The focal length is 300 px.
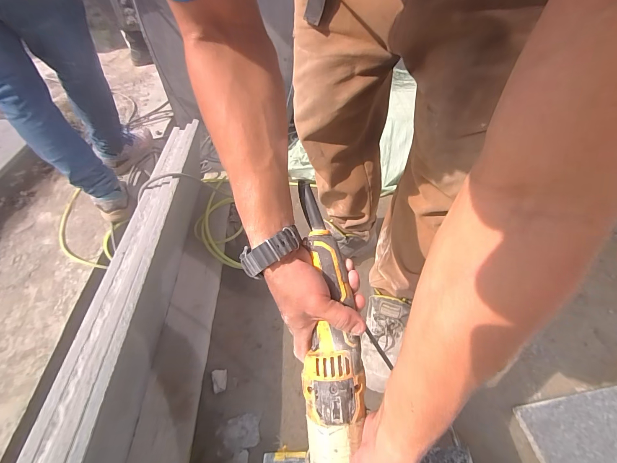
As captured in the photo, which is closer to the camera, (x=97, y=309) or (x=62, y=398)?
(x=62, y=398)

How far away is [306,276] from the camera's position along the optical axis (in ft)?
0.993

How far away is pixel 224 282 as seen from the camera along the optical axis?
838 mm

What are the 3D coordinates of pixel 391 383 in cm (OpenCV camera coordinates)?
(7.3, 13.4, 26.4)

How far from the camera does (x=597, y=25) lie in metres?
0.120

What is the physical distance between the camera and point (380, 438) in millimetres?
263

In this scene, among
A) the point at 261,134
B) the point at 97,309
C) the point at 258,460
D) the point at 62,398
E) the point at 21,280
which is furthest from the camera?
the point at 21,280

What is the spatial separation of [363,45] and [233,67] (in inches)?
9.81

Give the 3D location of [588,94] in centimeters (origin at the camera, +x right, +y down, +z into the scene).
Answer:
(12.0, -5.9, 12.9)

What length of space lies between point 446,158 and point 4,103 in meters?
1.065

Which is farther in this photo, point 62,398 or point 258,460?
point 258,460

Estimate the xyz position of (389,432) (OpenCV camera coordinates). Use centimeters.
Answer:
(7.0, 17.2, 25.8)

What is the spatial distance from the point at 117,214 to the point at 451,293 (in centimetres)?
115.1

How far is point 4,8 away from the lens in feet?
2.196

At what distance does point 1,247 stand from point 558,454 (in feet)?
5.073

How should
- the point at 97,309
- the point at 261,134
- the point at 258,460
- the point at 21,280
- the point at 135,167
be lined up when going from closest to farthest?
the point at 261,134
the point at 97,309
the point at 258,460
the point at 21,280
the point at 135,167

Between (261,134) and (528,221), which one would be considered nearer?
(528,221)

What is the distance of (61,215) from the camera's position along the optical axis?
108.1 centimetres

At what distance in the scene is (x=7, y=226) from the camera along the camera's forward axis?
3.394 ft

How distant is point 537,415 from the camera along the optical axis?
56.7 cm

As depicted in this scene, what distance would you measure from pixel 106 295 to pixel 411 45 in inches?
23.96

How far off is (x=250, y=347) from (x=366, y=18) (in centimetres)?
68.2

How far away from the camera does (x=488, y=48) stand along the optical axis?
0.338m
